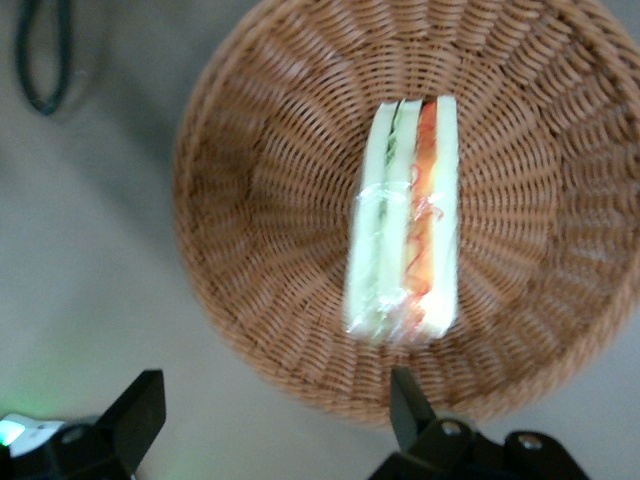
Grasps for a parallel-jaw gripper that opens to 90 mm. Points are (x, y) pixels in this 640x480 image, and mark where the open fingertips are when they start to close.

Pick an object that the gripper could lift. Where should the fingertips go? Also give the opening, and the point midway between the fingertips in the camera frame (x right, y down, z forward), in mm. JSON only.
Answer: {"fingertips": [[320, 213], [493, 210]], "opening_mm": 89, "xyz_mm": [43, -17, 204]}

